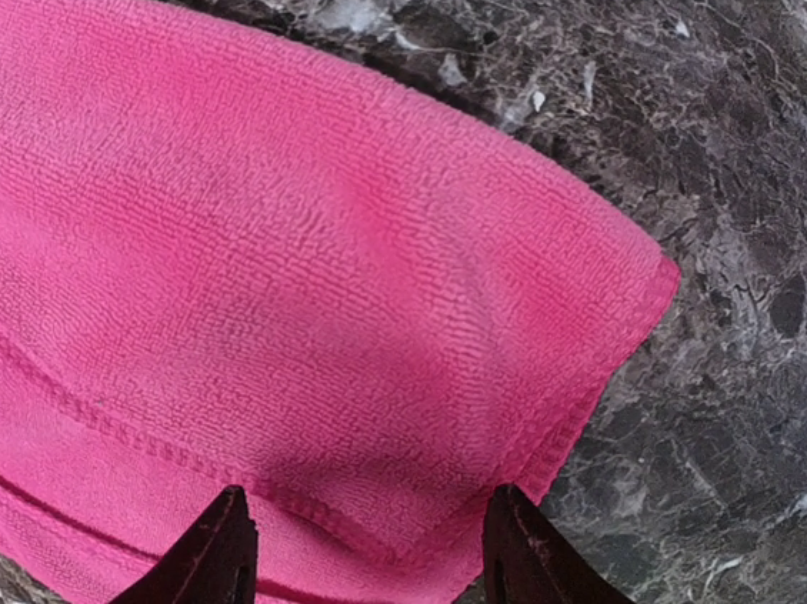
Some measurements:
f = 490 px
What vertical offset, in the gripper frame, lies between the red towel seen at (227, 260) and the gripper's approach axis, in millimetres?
up: 49
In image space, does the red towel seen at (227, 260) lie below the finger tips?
no
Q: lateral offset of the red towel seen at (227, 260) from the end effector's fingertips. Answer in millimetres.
left: 26
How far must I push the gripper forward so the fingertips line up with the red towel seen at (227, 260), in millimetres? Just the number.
17
